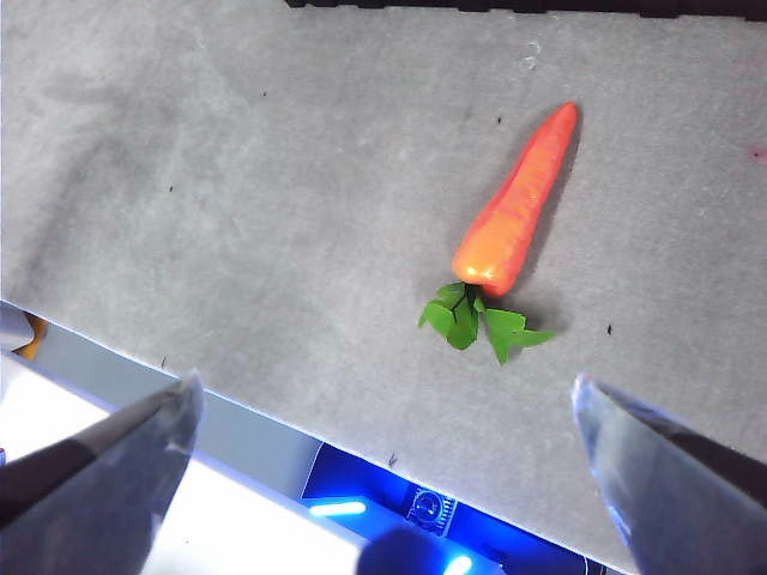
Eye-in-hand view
The left/right displacement of the stubby orange-red toy carrot located at (491, 254) relative to the tool tip is 0.062 m to the right.
Counting only the direction the gripper points, the stubby orange-red toy carrot located at (491, 254) is ahead of the jaw tips by 0.204 m.
